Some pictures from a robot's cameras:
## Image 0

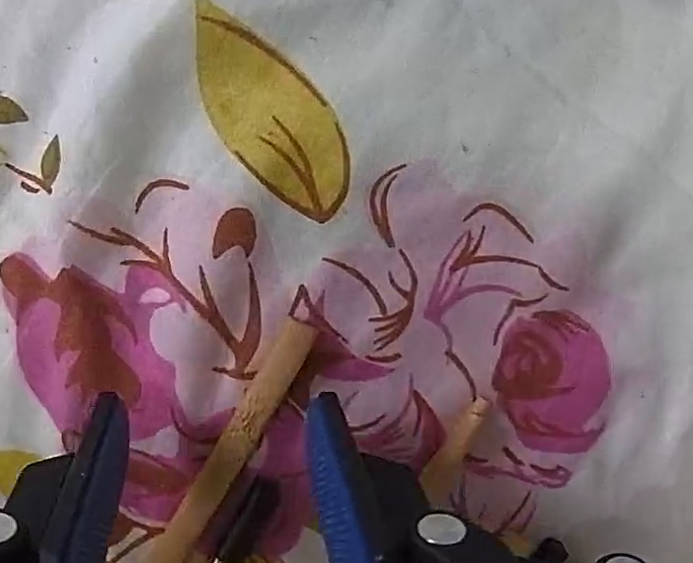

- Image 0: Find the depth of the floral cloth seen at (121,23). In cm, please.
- 11.8 centimeters
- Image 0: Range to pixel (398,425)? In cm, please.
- 14.0 centimeters
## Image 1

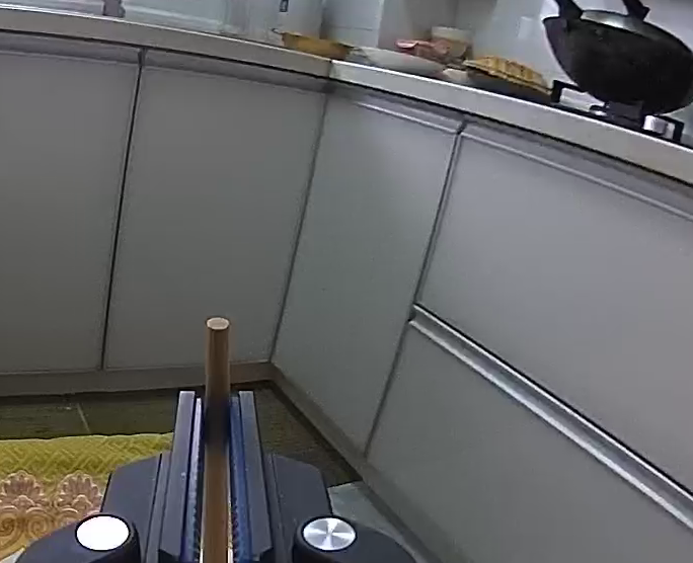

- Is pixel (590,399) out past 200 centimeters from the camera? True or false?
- False
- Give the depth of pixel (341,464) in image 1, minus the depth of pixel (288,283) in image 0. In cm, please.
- 113.3 centimeters
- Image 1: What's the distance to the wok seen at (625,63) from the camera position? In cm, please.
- 90.9 centimeters
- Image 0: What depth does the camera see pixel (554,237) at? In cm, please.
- 13.9 centimeters
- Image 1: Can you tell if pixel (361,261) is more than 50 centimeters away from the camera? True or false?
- True
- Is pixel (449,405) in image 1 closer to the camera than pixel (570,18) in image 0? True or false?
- False
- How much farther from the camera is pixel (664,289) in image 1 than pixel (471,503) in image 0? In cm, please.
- 55.3 centimeters
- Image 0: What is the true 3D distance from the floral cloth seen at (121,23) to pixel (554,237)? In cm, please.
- 10.7 centimeters
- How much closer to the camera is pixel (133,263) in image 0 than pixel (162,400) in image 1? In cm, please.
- 116.2 centimeters
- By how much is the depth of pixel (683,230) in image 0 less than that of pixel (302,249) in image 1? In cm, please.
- 119.3 centimeters
